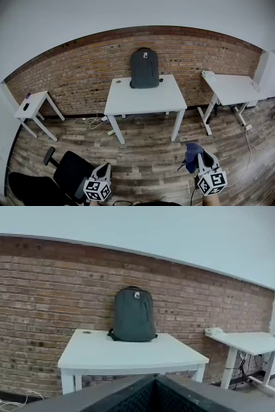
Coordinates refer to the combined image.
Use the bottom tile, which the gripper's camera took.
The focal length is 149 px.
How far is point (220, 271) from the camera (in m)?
1.366
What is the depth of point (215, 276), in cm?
152.0
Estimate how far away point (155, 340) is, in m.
1.091
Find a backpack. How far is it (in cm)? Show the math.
Location: (134, 315)
Edges: (114, 313), (152, 313)
Apparent size = 152 - 114 = 38 px
Real size ~ 27.4 cm
Distance from the camera = focal length * real size / apparent size = 149 * 27.4 / 38 = 107.4 cm
